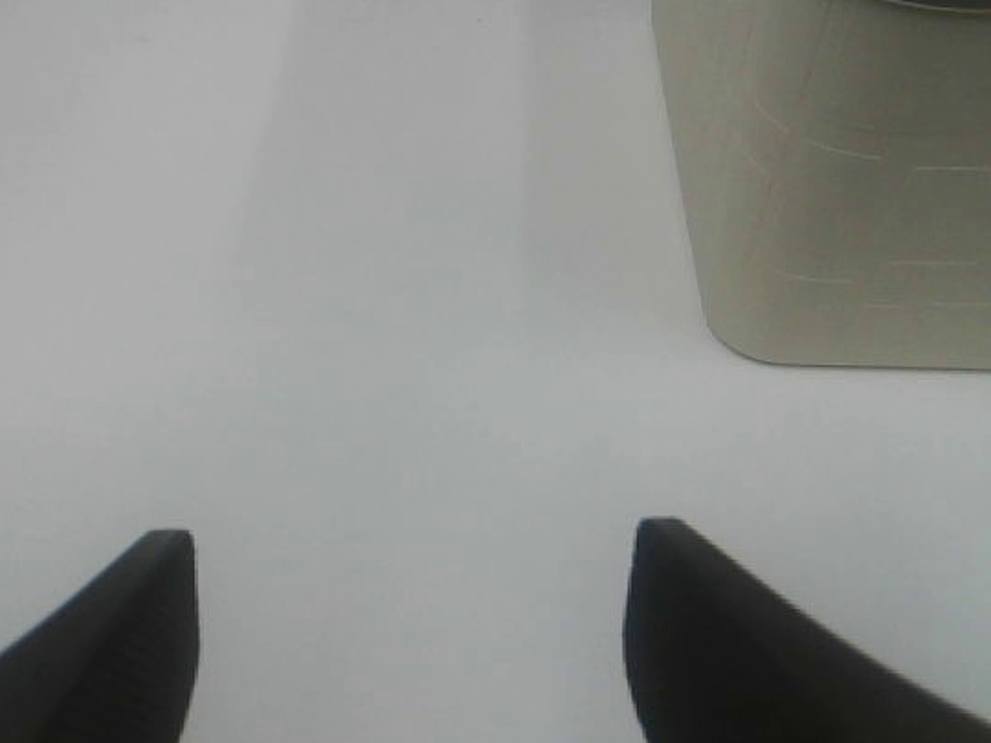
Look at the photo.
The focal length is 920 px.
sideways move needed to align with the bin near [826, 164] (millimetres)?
153 right

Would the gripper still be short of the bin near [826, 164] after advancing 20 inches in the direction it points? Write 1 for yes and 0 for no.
0

